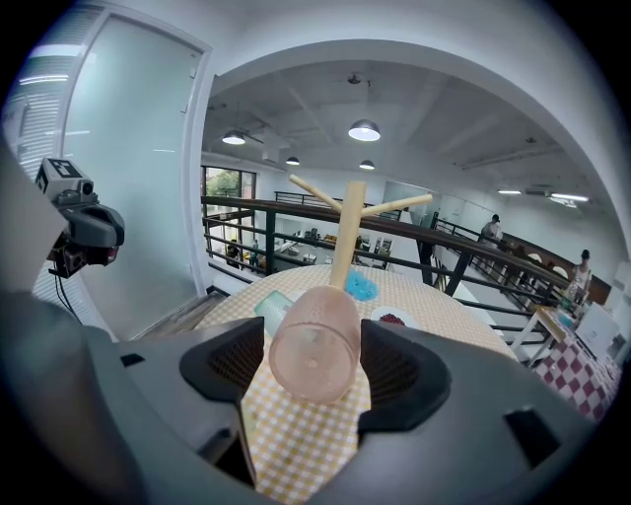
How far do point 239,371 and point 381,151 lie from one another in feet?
22.350

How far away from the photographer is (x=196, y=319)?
114.2 centimetres

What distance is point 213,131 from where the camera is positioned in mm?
3081

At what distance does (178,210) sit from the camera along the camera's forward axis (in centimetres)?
97.6

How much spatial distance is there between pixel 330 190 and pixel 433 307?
674.6 centimetres

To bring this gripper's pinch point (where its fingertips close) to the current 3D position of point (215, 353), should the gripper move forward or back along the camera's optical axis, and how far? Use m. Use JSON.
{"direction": "back", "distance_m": 0.057}

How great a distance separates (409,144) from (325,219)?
237.12 inches

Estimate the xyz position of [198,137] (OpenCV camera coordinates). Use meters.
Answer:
(-0.947, -0.919, 0.882)

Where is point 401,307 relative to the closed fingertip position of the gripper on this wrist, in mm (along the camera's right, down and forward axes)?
(322, 156, 359)

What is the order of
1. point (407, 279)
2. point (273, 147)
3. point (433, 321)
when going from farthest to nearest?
point (273, 147) → point (407, 279) → point (433, 321)

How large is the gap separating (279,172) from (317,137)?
2.744 m

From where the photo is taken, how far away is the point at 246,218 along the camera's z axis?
20.722 feet

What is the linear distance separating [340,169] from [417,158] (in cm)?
319.6

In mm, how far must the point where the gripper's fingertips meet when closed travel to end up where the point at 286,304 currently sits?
141

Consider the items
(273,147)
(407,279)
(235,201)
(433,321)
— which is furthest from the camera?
(273,147)

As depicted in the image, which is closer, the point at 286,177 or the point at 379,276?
the point at 379,276

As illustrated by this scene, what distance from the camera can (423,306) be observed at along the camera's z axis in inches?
18.56

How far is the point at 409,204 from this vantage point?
127 millimetres

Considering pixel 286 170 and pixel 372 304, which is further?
pixel 286 170

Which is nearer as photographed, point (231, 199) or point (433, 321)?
point (433, 321)

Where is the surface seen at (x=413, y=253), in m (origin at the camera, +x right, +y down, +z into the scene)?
(2.754, 0.153, 3.638)

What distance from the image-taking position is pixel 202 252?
1.257m

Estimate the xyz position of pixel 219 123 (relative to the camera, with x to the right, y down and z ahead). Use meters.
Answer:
(-2.628, -3.503, 3.043)

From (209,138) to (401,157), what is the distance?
6623 mm

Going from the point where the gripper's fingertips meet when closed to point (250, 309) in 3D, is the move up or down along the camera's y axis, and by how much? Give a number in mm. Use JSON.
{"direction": "down", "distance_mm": 124}

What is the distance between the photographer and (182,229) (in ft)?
3.449

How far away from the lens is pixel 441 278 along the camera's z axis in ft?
13.337
